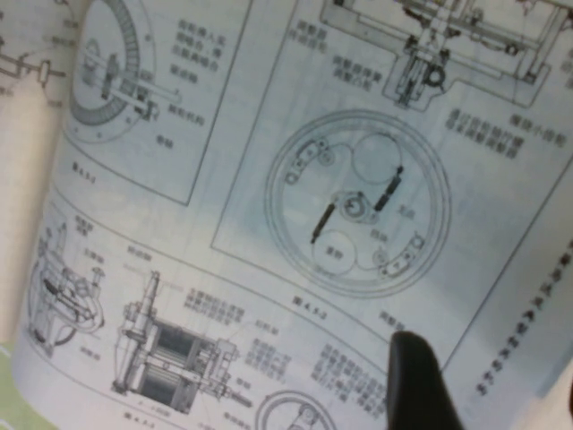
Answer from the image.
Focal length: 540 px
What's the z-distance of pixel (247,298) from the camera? Roughly 158 mm.
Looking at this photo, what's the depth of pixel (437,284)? Approximately 145 mm.
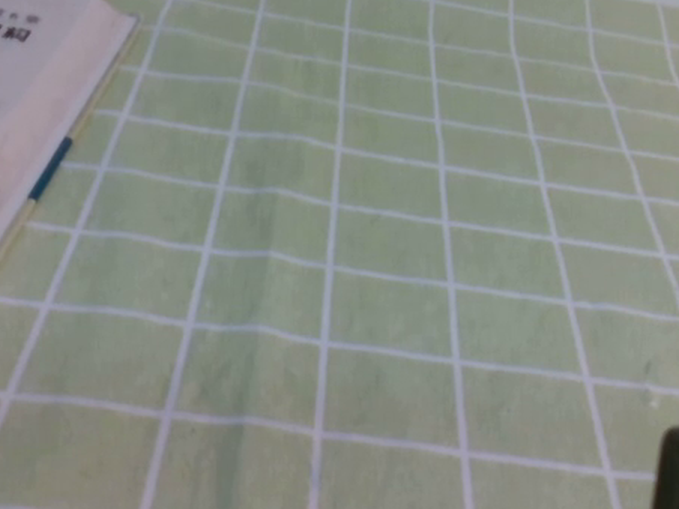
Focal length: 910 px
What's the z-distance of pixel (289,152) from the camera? Roughly 391 mm.
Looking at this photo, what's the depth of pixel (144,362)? Approximately 292 mm.
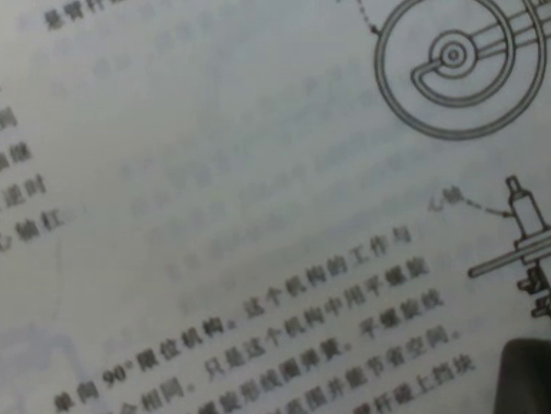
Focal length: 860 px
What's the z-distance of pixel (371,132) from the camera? Roughly 129 mm.
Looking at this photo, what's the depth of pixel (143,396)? Approximately 121 mm.
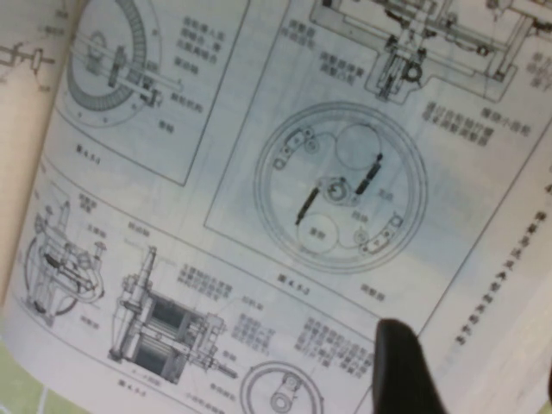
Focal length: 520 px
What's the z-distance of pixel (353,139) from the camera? Roughly 149 mm.
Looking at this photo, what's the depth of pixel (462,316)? Approximately 155 mm.
